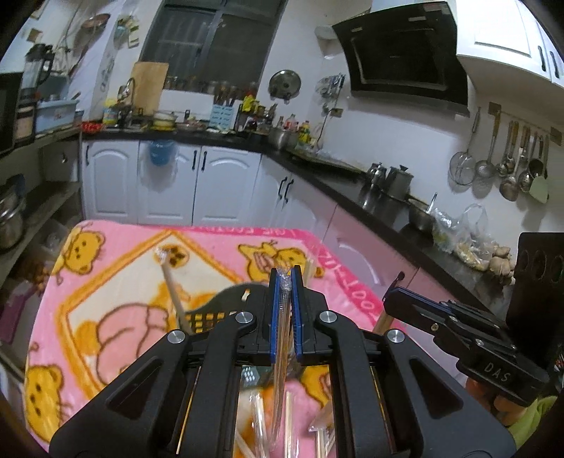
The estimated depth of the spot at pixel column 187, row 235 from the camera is 574 millimetres.
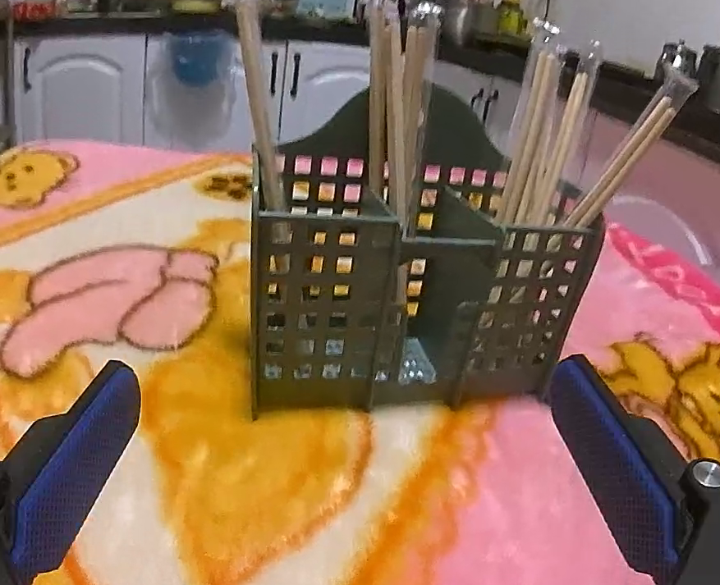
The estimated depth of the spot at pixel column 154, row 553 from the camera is 170 millimetres.
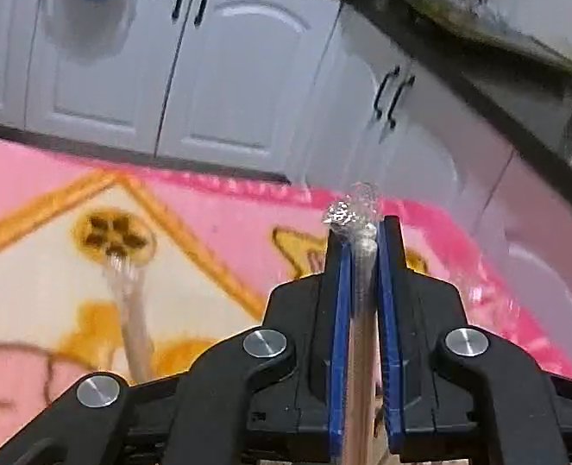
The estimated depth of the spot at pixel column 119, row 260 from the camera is 515 millimetres.
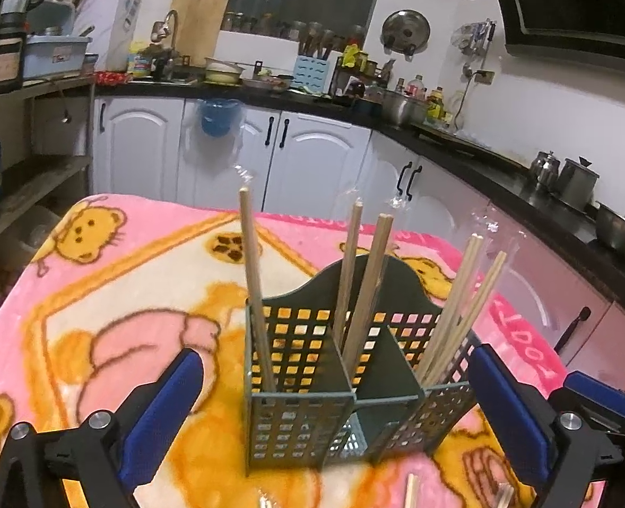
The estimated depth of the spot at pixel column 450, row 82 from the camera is 1626 millimetres.
